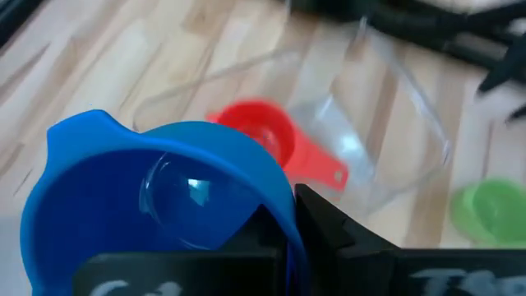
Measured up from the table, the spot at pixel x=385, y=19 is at 1.8 centimeters.
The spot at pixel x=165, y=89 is 0.0 centimeters above the table.
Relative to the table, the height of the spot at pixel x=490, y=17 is 7.6 centimeters.
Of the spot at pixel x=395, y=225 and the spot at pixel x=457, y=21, the spot at pixel x=395, y=225 is lower.
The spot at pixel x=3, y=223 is 2.8 centimeters above the table.
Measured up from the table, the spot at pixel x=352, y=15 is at 2.3 centimeters.
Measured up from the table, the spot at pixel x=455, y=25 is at 5.0 centimeters.
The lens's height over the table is 30.2 centimeters.
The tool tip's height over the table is 19.2 centimeters.
